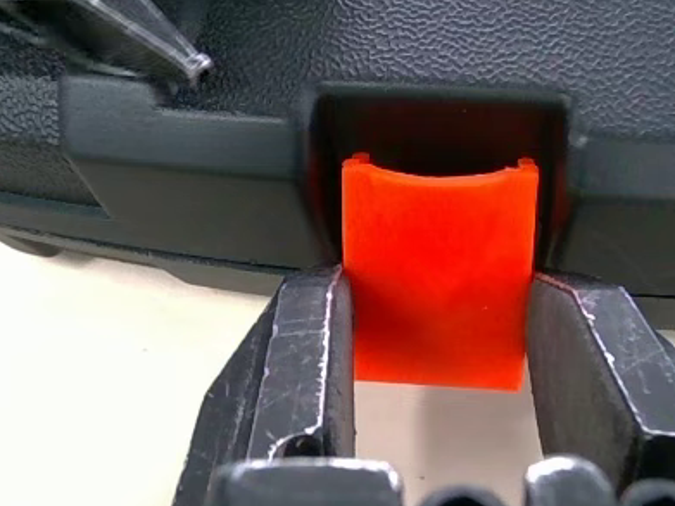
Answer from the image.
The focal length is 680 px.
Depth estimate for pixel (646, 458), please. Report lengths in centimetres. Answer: Roughly 6.1 cm
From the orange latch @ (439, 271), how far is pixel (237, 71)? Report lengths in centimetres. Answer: Roughly 4.0 cm
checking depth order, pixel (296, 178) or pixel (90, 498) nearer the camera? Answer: Pixel (296, 178)
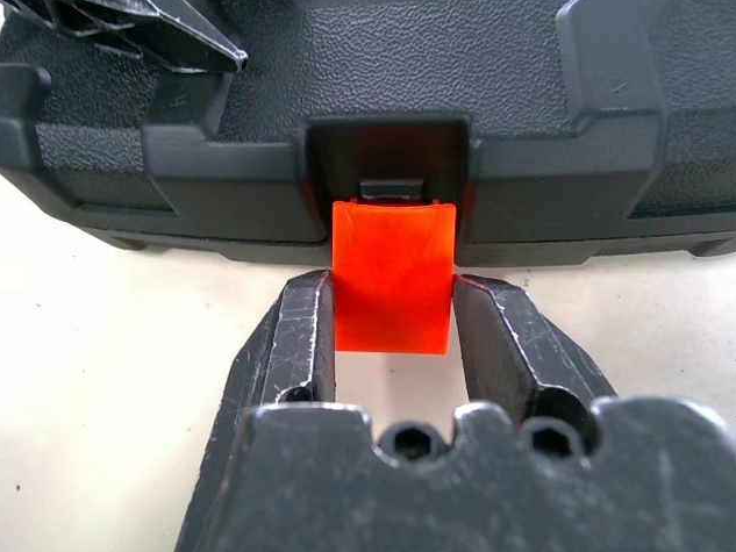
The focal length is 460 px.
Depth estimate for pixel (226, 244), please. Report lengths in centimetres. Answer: Roughly 13.0 cm
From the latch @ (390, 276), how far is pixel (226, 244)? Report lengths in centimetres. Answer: Roughly 5.4 cm
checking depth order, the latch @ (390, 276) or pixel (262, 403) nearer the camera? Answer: Pixel (262, 403)
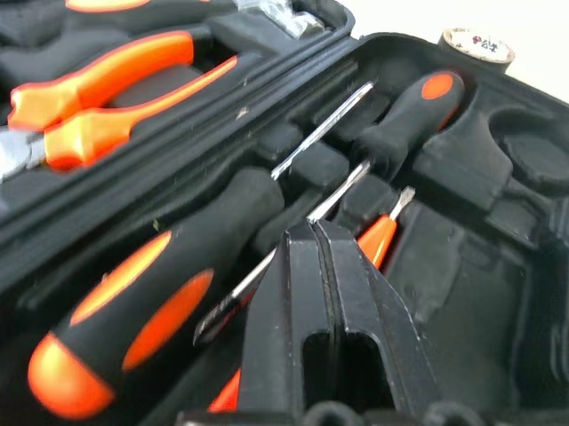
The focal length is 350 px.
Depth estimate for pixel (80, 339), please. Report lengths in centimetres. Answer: Roughly 7.6 cm
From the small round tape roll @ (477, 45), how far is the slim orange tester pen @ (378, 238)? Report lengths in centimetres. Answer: Roughly 16.6 cm
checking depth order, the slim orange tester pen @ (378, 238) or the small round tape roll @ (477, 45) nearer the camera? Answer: The slim orange tester pen
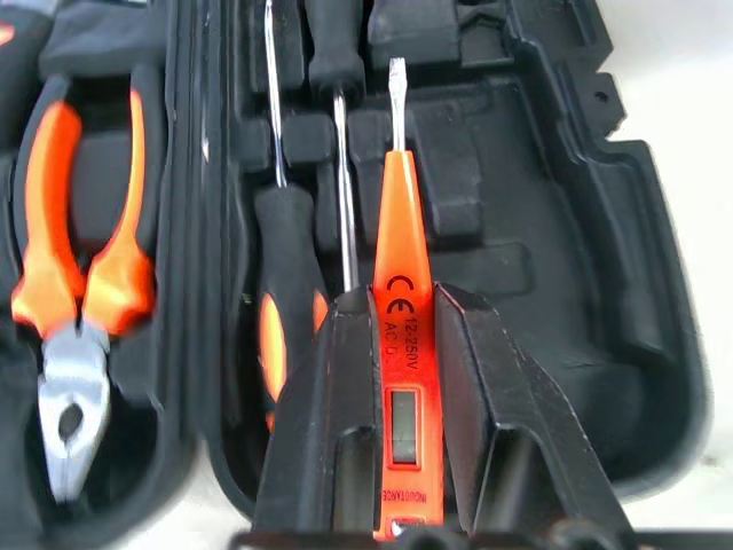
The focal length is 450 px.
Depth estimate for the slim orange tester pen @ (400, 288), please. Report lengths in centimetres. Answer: Roughly 9.8 cm
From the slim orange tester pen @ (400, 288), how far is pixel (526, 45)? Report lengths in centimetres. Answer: Roughly 12.0 cm
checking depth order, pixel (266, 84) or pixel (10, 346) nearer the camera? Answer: Pixel (10, 346)
